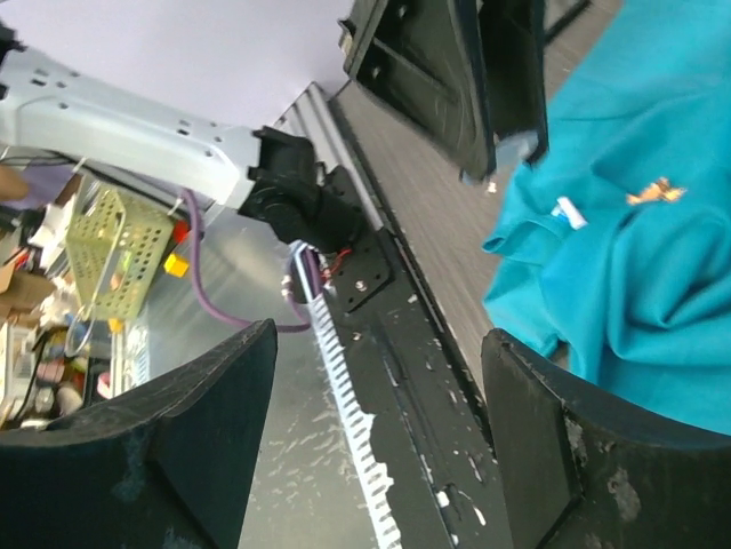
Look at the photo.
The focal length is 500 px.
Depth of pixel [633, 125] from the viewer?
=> The depth at pixel [633, 125] is 362 mm.
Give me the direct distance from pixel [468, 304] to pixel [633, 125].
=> The estimated distance from pixel [633, 125] to pixel [468, 304] is 191 mm.
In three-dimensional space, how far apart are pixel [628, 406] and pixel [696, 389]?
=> Pixel [628, 406] and pixel [696, 389] sit about 268 mm from each other.
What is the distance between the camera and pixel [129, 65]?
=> The depth of pixel [129, 65] is 656 mm.
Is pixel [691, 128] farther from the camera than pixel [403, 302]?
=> no
